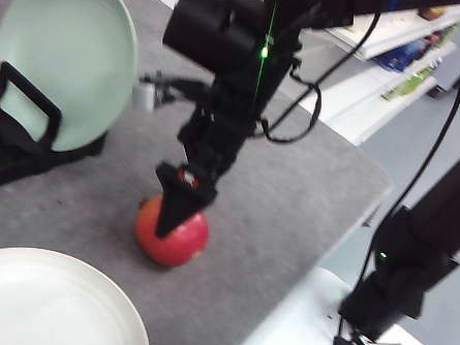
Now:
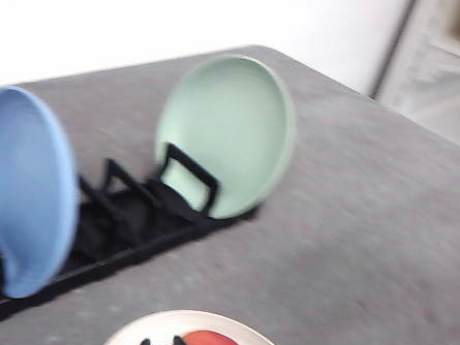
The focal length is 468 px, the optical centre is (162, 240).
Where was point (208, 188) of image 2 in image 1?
[48, 118]
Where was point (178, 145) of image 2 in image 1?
[16, 67]
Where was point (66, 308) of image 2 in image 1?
out of view
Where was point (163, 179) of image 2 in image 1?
[0, 103]
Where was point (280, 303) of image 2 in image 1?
[119, 239]
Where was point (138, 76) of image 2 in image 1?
out of view
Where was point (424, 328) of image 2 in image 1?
[244, 261]
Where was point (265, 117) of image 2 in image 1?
[108, 45]
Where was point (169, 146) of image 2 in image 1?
[3, 66]
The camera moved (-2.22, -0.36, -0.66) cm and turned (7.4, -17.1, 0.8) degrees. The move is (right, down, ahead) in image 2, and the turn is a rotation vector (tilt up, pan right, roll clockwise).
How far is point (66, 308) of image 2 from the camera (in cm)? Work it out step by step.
Match in image 1: out of view, so can't triangulate
Depth by eye: about 49.2 cm
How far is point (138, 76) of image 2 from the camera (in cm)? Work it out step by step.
Match in image 1: out of view, so can't triangulate
Depth by eye: about 94.0 cm
